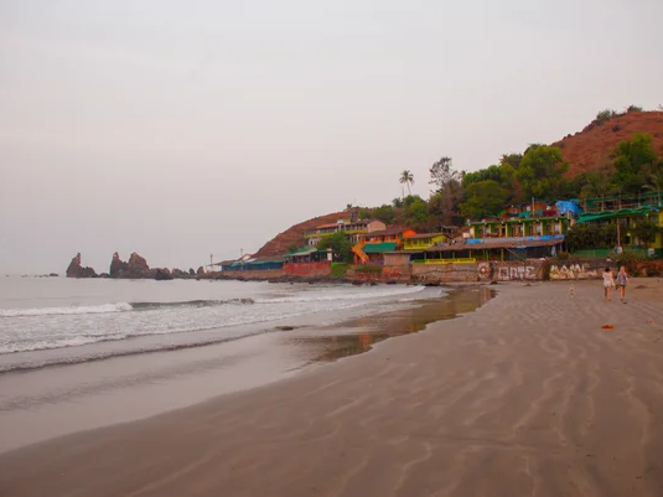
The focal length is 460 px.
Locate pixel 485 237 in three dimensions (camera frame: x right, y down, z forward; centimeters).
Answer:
(2125, -152, 6369)

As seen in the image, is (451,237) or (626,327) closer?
(626,327)

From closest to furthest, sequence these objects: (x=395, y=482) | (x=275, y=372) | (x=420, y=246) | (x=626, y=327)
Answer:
(x=395, y=482) → (x=275, y=372) → (x=626, y=327) → (x=420, y=246)

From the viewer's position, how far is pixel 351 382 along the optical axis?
7.40 meters

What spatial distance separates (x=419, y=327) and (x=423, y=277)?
47.9m

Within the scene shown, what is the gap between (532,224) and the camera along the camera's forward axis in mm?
59431

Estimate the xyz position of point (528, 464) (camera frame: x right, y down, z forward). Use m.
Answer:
(1.61, 1.77, 3.77)

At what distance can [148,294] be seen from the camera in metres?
49.7

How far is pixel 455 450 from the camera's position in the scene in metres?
4.18

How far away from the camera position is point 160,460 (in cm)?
458

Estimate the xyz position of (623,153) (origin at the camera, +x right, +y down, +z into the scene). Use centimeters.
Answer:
(4245, -1383, 6656)

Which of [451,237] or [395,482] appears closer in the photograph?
[395,482]

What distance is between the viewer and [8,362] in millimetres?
10942

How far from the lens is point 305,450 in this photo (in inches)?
177

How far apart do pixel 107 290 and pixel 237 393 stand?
198ft

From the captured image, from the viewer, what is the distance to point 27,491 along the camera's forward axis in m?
4.14

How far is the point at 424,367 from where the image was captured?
319 inches

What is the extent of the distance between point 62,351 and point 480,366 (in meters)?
10.9

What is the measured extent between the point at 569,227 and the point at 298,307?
4116 cm

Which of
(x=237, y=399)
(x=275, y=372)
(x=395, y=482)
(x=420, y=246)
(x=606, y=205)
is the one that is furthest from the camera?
(x=420, y=246)

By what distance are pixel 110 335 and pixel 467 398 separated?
13.6m

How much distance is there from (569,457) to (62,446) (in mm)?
5250

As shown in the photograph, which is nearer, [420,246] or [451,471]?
[451,471]
